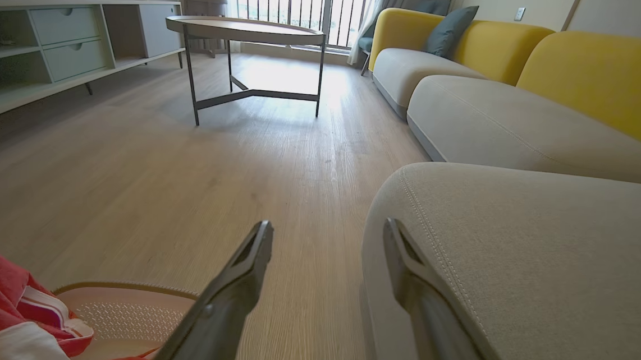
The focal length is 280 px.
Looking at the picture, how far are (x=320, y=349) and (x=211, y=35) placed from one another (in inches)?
49.79

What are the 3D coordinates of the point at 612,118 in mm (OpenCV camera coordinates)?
(1142, -242, 1043)

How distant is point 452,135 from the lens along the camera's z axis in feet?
3.635

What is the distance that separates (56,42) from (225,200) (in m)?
1.139

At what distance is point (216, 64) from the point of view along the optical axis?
2.804m

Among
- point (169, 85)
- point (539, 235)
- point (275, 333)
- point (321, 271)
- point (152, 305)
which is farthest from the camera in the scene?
point (169, 85)

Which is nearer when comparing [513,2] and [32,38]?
[32,38]

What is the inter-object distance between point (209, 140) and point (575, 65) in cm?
174.0

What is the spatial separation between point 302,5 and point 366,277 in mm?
3848

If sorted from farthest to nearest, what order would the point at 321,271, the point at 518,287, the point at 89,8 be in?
the point at 89,8, the point at 321,271, the point at 518,287

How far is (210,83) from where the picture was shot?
2177 mm

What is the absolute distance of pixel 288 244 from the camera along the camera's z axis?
796 millimetres

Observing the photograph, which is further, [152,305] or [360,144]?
[360,144]

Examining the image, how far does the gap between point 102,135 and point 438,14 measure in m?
3.366

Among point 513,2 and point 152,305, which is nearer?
point 152,305

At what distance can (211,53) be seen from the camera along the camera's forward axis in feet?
10.393

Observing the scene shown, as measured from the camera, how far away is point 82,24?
135.1 cm

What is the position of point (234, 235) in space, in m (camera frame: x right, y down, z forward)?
(-0.246, 0.161, 0.804)

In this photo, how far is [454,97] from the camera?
115.6 centimetres

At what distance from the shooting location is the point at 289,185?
3.494 feet

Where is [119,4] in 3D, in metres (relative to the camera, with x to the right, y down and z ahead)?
(-1.172, -1.028, 1.611)

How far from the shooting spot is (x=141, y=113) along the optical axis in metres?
1.532

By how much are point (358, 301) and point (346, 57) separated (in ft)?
11.795
